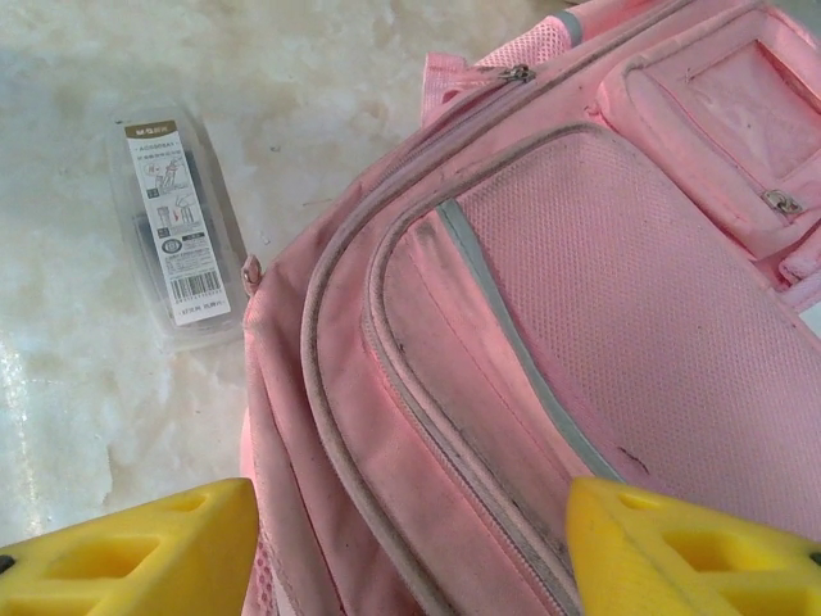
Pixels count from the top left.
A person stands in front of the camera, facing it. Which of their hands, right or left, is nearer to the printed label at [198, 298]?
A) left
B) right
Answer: B) right
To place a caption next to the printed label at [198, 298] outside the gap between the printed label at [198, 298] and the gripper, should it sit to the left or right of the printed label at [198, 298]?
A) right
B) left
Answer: B) left
